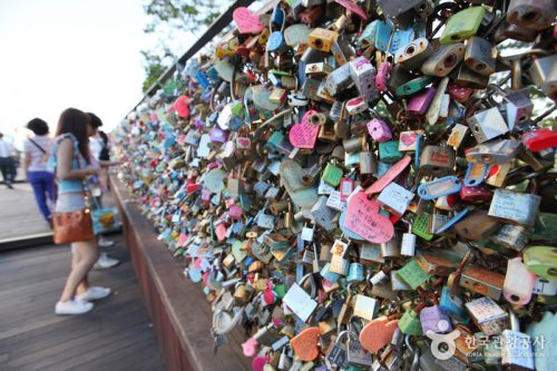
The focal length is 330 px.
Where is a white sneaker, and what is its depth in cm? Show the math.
Pixel: (72, 306)
Opposite edges: (55, 309), (94, 305)
Apparent size = sqrt((94 - 55)^2 + (309 - 305)^2) = 39 px
Actual size: about 23.8 cm
Distance from the camera = focal length * actual size / apparent size = 330 * 23.8 / 39 = 201.4 cm
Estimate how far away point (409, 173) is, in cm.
60.8
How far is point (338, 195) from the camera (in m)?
0.698
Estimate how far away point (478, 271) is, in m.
0.542
